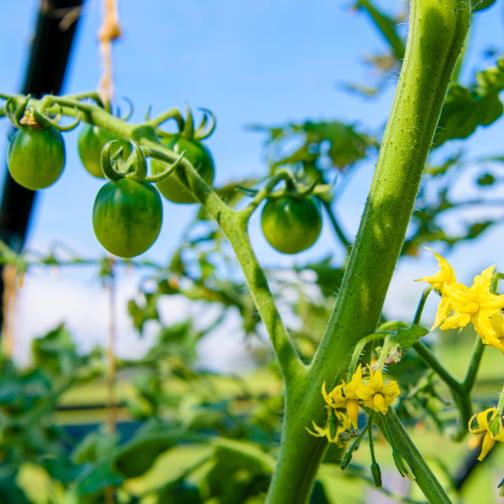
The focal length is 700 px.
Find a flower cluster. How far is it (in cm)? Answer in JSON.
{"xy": [478, 308], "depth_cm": 18.8}
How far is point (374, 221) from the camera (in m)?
0.213
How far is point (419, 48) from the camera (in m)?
0.210
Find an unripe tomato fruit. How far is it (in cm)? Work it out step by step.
Location: (127, 216)
Endpoints: (124, 257), (130, 179)
Size in pixels = √((130 - 124)² + (257 - 179)²) = 78 px
Real size ≈ 2.3 cm
Distance = focal length · real size / size in pixels = 700 · 2.3 / 78 = 20.6 cm
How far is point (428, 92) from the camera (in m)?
0.212
